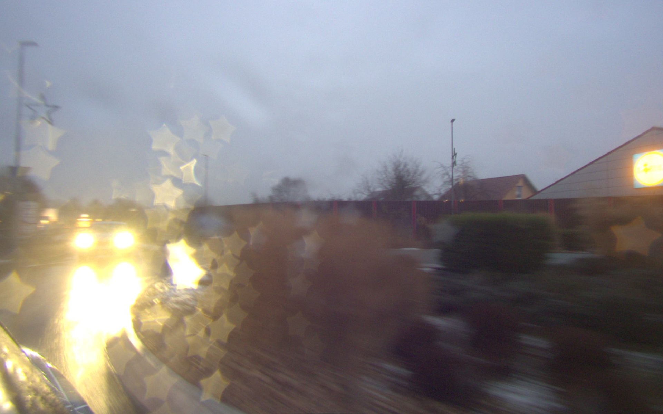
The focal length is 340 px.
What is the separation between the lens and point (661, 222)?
5353 millimetres

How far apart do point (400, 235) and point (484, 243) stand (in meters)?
2.28

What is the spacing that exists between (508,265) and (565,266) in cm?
76

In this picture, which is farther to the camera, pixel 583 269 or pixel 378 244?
pixel 583 269

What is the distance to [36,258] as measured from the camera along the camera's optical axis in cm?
1354

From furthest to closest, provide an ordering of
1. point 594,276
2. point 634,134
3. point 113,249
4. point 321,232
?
point 634,134 → point 113,249 → point 594,276 → point 321,232

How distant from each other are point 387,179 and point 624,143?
3281 cm

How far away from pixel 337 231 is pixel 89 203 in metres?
94.3

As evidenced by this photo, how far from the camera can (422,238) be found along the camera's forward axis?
12.4ft

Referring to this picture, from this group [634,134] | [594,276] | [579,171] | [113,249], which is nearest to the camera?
[594,276]

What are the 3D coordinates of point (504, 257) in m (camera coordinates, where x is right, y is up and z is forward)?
(2.77, -0.79, 5.37)

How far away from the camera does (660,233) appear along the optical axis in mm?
5313

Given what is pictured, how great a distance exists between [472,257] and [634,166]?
28.2m

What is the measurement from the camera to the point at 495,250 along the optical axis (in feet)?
17.7

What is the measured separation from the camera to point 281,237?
3931 millimetres

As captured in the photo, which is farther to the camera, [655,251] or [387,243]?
[655,251]

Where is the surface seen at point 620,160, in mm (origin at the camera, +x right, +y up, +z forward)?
(22288, 3316, 26074)

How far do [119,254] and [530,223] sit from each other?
15073 millimetres

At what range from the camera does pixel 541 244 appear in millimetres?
5252

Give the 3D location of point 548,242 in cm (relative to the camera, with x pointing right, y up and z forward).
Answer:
(336, -54, 522)

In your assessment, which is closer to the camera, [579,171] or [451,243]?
[451,243]

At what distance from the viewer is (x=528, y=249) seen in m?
5.27

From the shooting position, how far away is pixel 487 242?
5.46 meters
